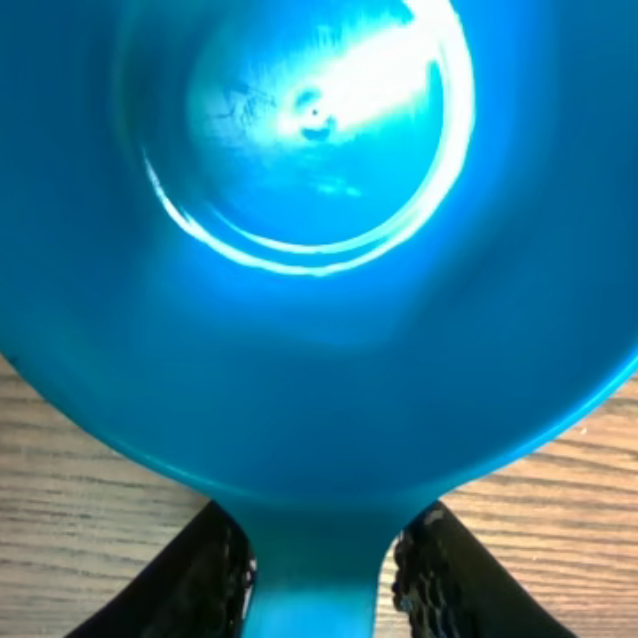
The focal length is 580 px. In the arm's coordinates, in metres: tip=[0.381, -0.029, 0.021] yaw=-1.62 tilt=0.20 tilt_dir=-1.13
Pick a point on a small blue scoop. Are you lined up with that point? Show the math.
Small blue scoop: at (330, 229)
Where the gripper would land: (329, 523)
Offset right in the picture ≈ 0.004 m
Offset up in the picture ≈ 0.043 m
Picture right, in the arm's axes = (cos(yaw), sin(yaw)) = (cos(-1.62), sin(-1.62)) = (-0.049, -0.999)
Picture up, in the arm's axes = (-sin(yaw), cos(yaw)) = (0.999, -0.049)
Move = offset right × picture right + offset up × picture up = 0.004 × (-0.049, -0.999) + 0.043 × (0.999, -0.049) = (0.043, -0.006) m
New position = tip + move = (0.381, -0.029) + (0.043, -0.006) = (0.424, -0.035) m
Distance to move = √(0.043² + (-0.006)²) = 0.043 m
Lined up (within 0.02 m)? 0.043 ≥ 0.02, so no
